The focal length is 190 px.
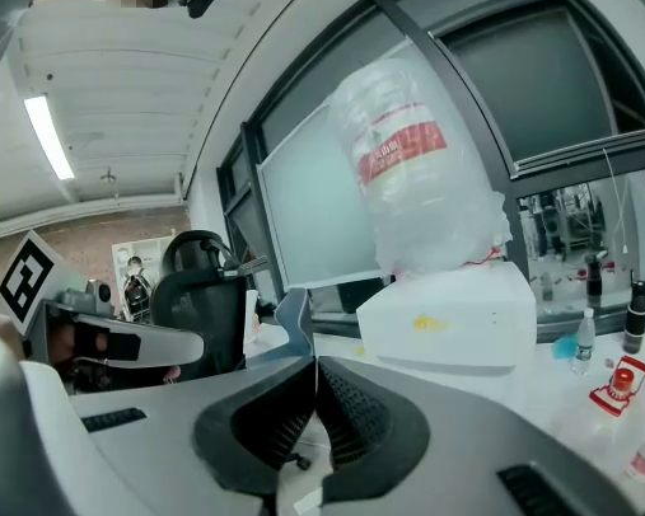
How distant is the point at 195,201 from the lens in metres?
2.53

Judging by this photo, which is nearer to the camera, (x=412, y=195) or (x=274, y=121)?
(x=412, y=195)

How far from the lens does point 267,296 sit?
7.804ft

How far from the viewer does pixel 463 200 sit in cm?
26.9

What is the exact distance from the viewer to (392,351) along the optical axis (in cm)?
31.9

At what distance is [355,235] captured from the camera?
3.977 feet

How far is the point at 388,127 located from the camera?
0.29 m

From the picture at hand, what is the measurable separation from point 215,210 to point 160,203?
4.154 feet

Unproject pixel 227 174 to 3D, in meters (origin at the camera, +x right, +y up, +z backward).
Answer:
(-1.355, 1.200, -2.468)

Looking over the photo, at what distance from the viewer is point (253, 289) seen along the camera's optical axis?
2.48m

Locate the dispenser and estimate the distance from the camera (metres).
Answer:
[450,315], 0.243 metres

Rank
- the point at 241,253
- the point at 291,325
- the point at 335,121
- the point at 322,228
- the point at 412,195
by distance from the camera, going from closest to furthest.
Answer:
the point at 412,195 < the point at 335,121 < the point at 291,325 < the point at 322,228 < the point at 241,253

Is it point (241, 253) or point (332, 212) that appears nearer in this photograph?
point (332, 212)

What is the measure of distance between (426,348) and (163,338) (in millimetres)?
344

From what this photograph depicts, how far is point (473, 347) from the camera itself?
22.0 centimetres

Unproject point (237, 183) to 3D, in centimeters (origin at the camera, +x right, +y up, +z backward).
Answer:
(-113.4, 100.3, -236.3)

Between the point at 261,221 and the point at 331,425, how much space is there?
6.201 ft

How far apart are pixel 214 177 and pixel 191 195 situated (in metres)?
0.58
